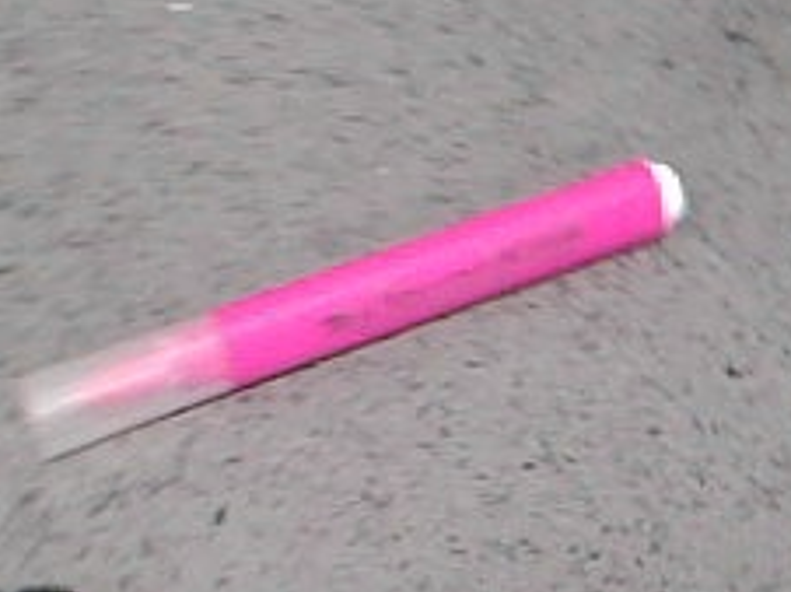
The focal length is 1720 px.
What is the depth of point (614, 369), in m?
0.32
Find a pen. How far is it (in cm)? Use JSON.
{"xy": [355, 303], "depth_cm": 31.4}
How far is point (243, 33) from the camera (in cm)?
37.4
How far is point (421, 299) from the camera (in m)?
0.32
